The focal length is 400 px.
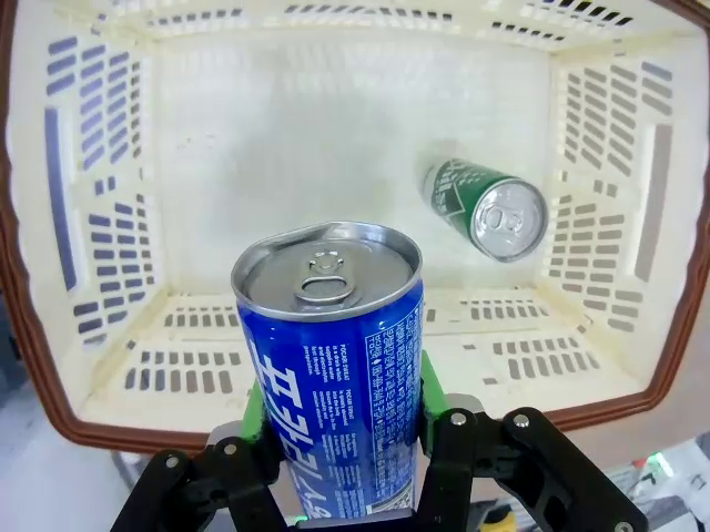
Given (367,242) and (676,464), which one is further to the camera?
(676,464)

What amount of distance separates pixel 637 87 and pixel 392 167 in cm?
21.3

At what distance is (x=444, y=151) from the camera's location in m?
0.34

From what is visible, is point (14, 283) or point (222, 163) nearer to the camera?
point (14, 283)

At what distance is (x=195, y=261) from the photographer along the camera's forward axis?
0.36 metres

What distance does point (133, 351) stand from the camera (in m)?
0.26

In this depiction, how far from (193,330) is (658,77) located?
1.259 ft

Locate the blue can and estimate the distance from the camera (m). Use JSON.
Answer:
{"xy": [330, 378], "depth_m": 0.097}

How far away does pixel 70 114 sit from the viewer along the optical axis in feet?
0.60

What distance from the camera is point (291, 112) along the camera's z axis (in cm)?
31.8

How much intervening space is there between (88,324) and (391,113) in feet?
0.93

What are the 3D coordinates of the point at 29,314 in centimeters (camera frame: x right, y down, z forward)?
(-16.4, 2.1, 15.5)

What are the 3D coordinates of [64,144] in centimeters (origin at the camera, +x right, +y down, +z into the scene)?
(-16.8, -7.4, 18.2)

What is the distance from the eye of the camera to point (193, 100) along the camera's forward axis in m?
0.31

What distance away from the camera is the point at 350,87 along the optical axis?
1.026 feet

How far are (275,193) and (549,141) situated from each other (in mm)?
257

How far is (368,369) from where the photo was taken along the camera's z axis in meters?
0.10

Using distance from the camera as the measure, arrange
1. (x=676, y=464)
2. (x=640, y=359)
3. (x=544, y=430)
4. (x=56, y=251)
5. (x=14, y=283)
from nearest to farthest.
(x=544, y=430) < (x=14, y=283) < (x=56, y=251) < (x=640, y=359) < (x=676, y=464)
